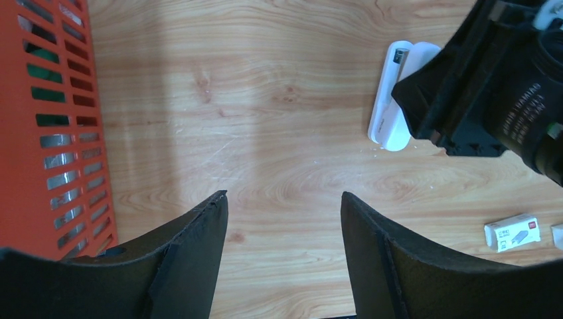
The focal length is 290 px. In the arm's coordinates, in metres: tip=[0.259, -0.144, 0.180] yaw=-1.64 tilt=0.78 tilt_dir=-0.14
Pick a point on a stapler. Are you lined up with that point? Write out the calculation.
Stapler: pixel (392, 106)
Going straight down, the gripper lands at: (273, 159)
Gap right in the image ≈ 0.115 m
Gap up in the image ≈ 0.057 m
Image right, in the arm's axes = (cos(yaw), sin(yaw)) = (cos(-1.64), sin(-1.64)) = (-0.069, -0.998)
Image up, in the arm's axes = (-sin(yaw), cos(yaw)) = (0.998, -0.069)
Move = gap right × image right + gap up × image up = 0.115 × (-0.069, -0.998) + 0.057 × (0.998, -0.069) = (0.049, -0.119) m
New position = tip + move = (0.259, -0.144) + (0.049, -0.119) = (0.308, -0.263) m
Length of the move = √(0.049² + (-0.119)²) = 0.129 m
Lined up (within 0.02 m)? 0.129 ≥ 0.02, so no
